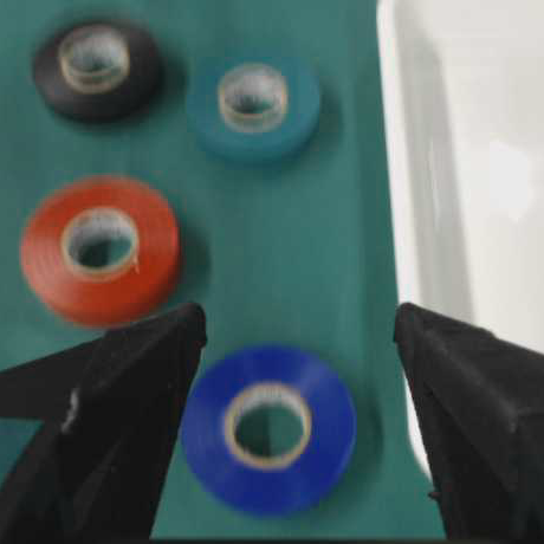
[INFO] closer: the blue tape roll seen at [284, 487] or the red-orange roll seen at [102, 207]: the blue tape roll
[INFO] estimated width of the red-orange roll seen at [102, 207]: 7.5 centimetres
[INFO] 3D distance between the red-orange roll seen at [102, 207] and the blue tape roll seen at [284, 487]: 16.2 centimetres
